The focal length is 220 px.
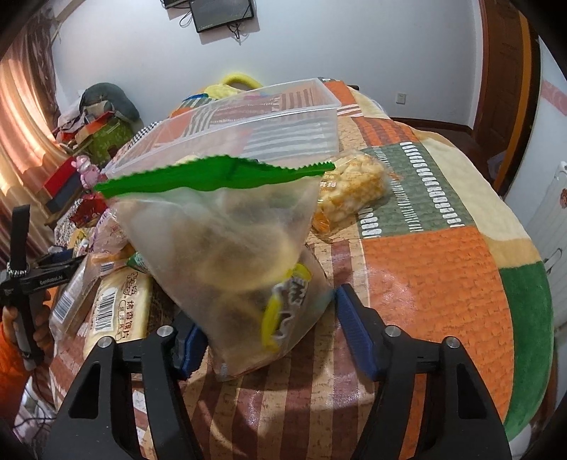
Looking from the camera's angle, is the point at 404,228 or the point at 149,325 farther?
the point at 404,228

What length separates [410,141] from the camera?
194 millimetres

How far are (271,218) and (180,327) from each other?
5.7 cm

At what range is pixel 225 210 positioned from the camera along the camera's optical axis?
63mm

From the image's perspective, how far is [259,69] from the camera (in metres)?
1.20

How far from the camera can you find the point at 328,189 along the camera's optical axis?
0.467 feet

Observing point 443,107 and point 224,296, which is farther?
point 443,107

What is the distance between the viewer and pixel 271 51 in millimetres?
1090

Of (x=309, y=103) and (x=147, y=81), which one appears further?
(x=147, y=81)

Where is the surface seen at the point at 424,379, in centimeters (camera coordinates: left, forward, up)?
(-7.4, 7.2, -7.2)

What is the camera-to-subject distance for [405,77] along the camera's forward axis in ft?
3.71

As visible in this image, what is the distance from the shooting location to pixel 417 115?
4.506 ft

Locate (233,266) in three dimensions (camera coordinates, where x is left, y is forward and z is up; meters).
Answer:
(0.015, 0.071, -0.010)

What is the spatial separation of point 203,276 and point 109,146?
1.78 metres

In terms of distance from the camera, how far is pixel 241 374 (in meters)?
0.08

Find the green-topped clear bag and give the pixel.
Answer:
[230, 241]

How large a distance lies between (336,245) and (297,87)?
23.7cm

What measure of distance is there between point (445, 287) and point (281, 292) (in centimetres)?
10.0
